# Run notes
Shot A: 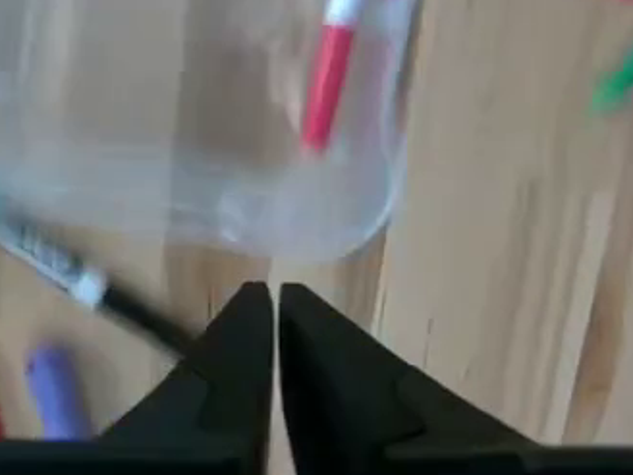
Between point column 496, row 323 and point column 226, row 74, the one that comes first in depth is point column 226, row 74.
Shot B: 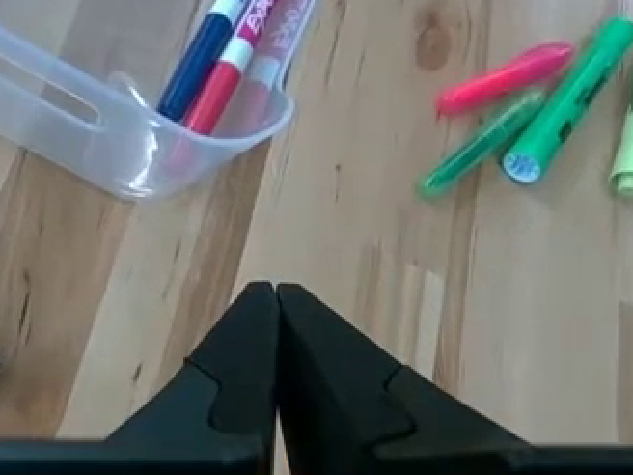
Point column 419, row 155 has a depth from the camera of 28cm.
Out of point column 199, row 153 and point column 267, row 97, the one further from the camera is point column 267, row 97.
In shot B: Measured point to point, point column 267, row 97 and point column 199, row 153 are 9cm apart.
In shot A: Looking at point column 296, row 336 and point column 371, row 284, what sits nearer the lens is point column 296, row 336.
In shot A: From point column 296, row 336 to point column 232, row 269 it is 16cm.
